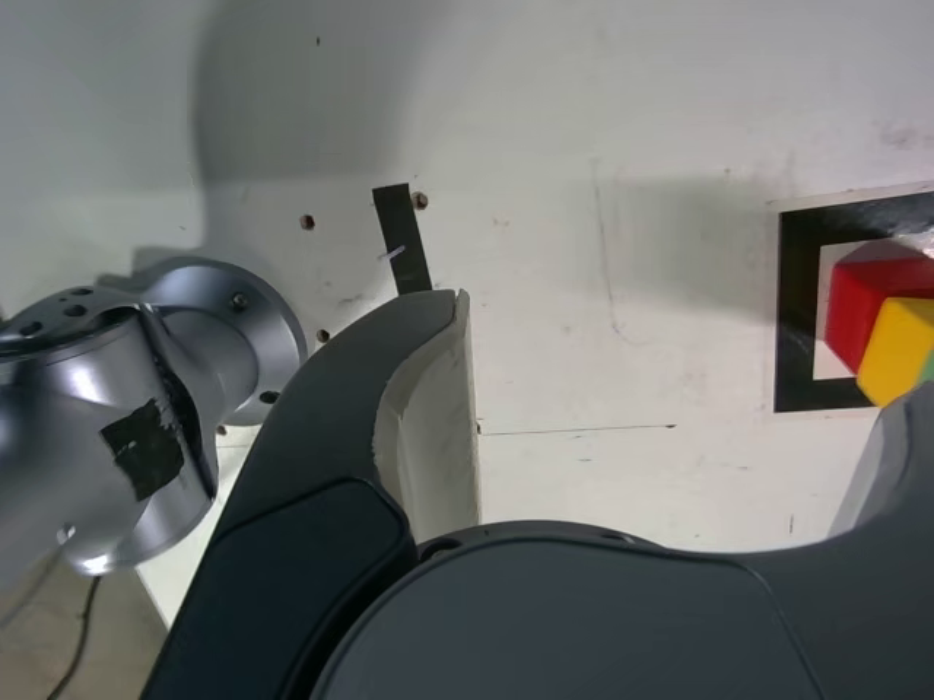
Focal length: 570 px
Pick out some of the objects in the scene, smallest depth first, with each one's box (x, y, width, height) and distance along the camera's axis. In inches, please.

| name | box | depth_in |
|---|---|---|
| yellow block | [857, 298, 77, 107] | 8.4 |
| red block | [825, 252, 109, 121] | 9.5 |
| black tape strip | [101, 398, 83, 104] | 10.0 |
| black tape strip | [372, 184, 60, 111] | 11.6 |

